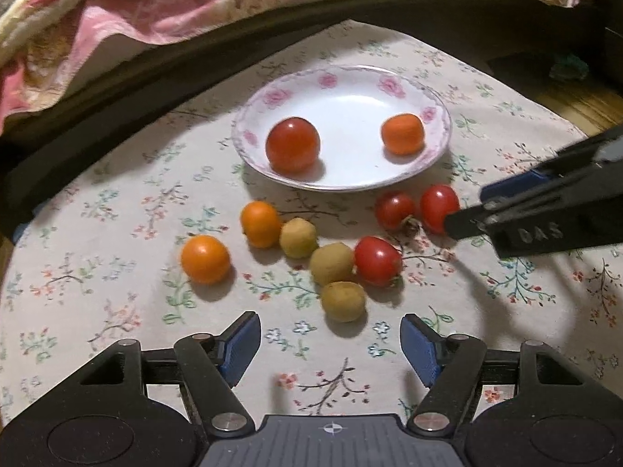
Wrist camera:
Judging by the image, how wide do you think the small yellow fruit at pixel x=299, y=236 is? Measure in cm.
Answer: The physical width of the small yellow fruit at pixel x=299, y=236 comes out to 2.5 centimeters.
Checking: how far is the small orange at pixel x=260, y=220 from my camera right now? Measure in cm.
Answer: Relative to the camera, the small orange at pixel x=260, y=220 sits at a depth of 22.1 centimeters.
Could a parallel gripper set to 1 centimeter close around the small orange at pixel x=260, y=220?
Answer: No.
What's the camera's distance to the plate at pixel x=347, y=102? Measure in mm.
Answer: Seen from the camera, the plate at pixel x=347, y=102 lies at a depth of 320 millimeters.
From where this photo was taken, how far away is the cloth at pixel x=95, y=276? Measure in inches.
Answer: Seen from the camera, the cloth at pixel x=95, y=276 lies at a depth of 8.9 inches.
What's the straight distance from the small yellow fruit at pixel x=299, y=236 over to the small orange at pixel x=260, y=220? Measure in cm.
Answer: As the crow flies, the small yellow fruit at pixel x=299, y=236 to the small orange at pixel x=260, y=220 is 2.8 centimeters.
